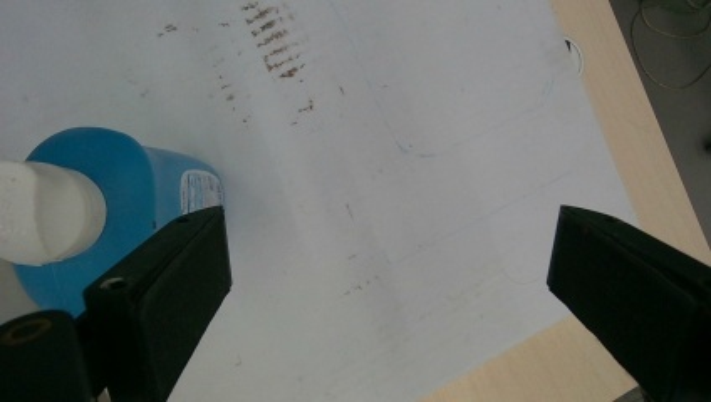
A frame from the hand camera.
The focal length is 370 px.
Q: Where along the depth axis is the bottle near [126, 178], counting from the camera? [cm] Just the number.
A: 14.2
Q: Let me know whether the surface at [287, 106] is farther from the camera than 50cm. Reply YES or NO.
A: NO
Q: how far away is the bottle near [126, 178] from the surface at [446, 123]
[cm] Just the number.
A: 27.1
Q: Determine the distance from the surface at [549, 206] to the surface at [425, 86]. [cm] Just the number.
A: 16.8
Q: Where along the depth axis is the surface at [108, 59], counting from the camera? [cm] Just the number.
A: 29.4
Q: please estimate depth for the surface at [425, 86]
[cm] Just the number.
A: 33.6
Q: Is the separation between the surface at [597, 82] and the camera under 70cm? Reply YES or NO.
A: YES
